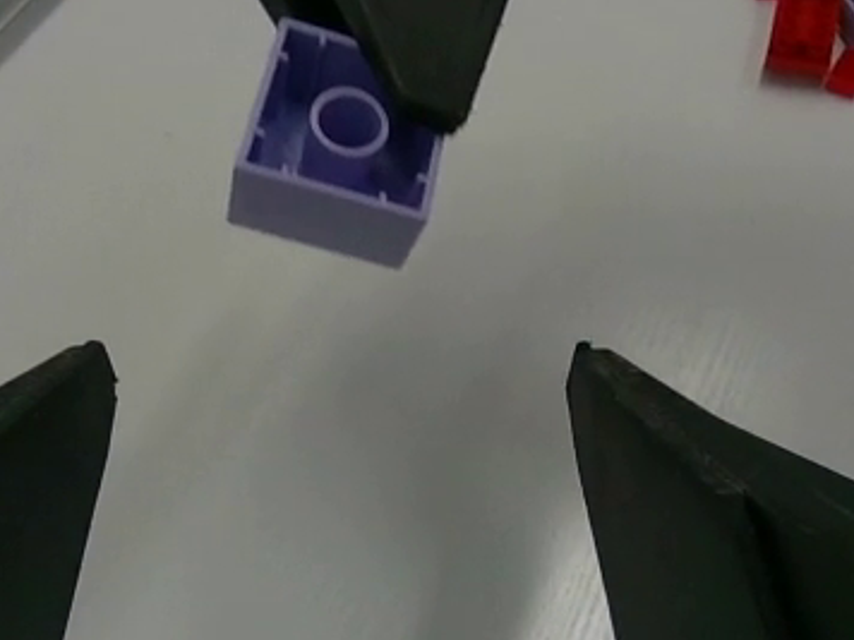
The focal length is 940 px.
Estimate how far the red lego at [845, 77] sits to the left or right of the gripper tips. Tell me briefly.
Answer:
Probably 24.8 centimetres right.
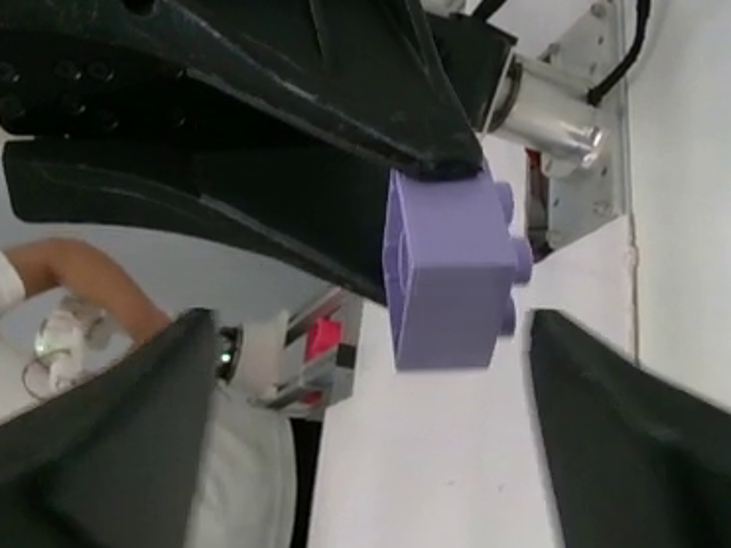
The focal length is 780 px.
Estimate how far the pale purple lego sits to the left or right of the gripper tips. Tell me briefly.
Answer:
Probably 1.5 centimetres right.
